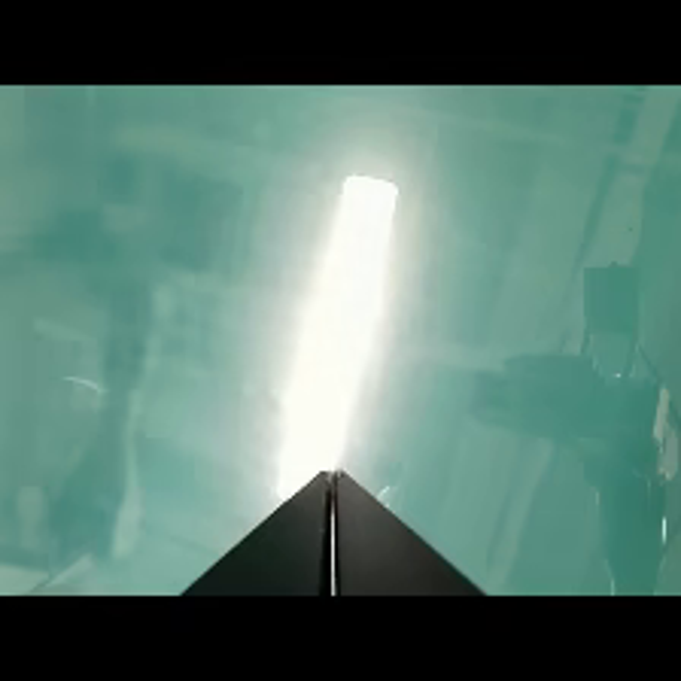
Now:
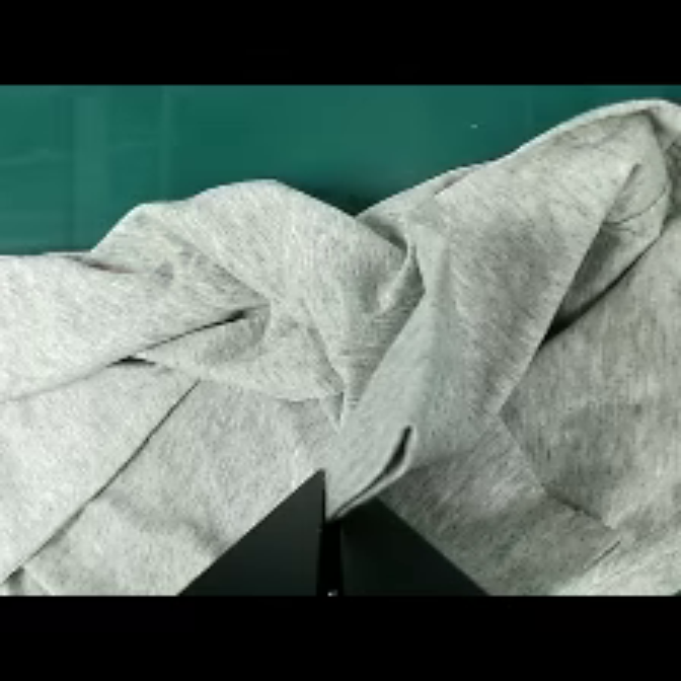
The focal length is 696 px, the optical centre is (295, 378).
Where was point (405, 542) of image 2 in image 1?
on the gripper
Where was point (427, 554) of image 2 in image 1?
on the gripper
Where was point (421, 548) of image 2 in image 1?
on the gripper
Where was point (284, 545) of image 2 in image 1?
on the gripper
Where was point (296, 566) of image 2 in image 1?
on the gripper
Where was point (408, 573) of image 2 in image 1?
on the gripper
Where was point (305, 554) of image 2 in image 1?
on the gripper
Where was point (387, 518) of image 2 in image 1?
on the gripper
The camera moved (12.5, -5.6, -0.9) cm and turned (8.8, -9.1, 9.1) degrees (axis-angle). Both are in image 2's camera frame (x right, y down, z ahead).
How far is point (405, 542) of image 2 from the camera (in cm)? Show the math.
In image 1: it moves with the camera, so can't triangulate
Estimated depth ~ 12.4 cm
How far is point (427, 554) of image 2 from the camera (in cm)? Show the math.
In image 1: it moves with the camera, so can't triangulate
Estimated depth ~ 11.9 cm
